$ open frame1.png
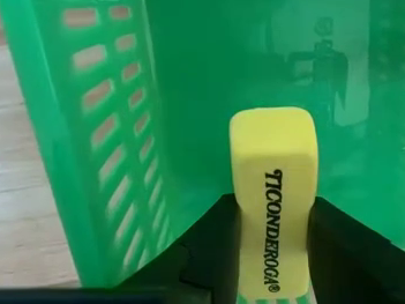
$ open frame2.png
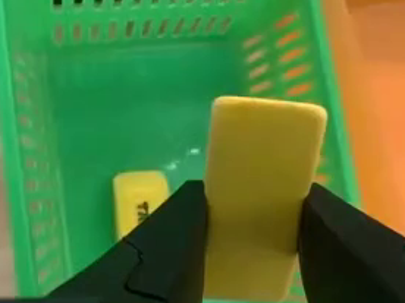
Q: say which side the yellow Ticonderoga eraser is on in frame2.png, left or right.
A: Right.
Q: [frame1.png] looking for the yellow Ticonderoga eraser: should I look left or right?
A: Right.
